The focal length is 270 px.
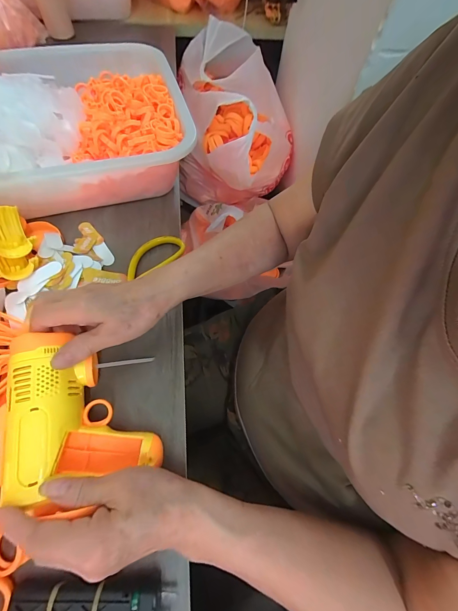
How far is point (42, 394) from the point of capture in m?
0.219

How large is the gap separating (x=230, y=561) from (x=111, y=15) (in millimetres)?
1041

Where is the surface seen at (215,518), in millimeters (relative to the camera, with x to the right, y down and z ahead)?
(-10, 156, 201)

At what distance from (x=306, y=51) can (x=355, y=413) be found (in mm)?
793

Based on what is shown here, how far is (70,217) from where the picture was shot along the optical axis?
38.5 centimetres

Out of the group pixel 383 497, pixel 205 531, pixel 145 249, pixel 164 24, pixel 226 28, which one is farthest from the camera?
pixel 164 24

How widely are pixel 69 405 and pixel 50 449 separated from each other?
0.109ft

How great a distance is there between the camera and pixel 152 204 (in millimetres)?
410

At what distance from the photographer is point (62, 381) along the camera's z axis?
23.0 cm

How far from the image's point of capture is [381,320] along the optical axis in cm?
17.6

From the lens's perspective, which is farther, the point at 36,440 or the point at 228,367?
the point at 228,367

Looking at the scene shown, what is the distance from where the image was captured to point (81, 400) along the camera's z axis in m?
0.243

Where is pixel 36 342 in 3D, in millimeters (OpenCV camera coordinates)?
(-166, 32, 232)

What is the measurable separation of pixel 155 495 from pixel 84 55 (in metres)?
0.604

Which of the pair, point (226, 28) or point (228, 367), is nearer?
point (228, 367)

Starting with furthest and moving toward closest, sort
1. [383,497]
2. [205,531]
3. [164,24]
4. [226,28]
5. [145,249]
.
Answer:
[164,24] → [226,28] → [145,249] → [205,531] → [383,497]

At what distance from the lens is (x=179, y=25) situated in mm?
685

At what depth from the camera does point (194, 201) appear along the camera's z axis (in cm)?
73.0

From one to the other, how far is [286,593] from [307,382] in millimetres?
149

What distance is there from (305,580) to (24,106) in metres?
0.550

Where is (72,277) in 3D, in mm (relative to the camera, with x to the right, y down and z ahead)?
(-185, -33, 316)

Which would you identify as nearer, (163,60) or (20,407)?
(20,407)

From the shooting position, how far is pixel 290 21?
650mm
